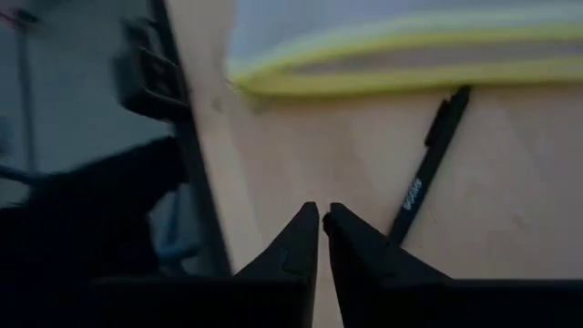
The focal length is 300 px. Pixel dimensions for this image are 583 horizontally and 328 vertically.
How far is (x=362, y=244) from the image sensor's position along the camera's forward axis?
0.237 ft

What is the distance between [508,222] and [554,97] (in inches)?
2.86

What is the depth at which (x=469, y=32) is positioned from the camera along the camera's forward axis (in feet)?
0.572

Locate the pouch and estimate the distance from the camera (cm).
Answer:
[383,56], 19.9 cm

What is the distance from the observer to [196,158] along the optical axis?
0.820 ft

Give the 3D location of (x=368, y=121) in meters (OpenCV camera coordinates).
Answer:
(0.051, -0.029, 0.197)

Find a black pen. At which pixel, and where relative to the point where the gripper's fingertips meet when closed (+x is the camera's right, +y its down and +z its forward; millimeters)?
[428, 169], offset (71, -16, 68)

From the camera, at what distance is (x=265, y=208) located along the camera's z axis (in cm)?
21.8

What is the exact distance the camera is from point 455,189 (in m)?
0.171

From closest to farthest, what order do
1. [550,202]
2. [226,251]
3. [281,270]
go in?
1. [281,270]
2. [550,202]
3. [226,251]

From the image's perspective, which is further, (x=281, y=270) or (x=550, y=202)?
(x=550, y=202)

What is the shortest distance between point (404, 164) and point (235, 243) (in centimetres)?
13.4

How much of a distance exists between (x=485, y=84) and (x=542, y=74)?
0.027m

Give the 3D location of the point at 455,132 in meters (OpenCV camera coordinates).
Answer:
(0.098, -0.020, 0.176)

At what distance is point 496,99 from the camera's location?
17.0cm

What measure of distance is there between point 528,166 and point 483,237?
4.6 cm

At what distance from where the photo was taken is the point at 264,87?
22.8 centimetres

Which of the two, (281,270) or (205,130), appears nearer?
(281,270)

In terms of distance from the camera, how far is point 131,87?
0.218m
